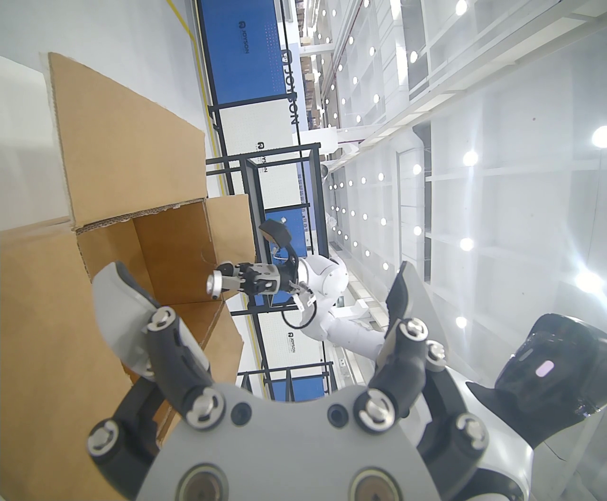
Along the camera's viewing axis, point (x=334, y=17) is 19.4 feet out.
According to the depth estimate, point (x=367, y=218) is 23.0 feet from the camera.
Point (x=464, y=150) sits 12.8 feet from the camera.
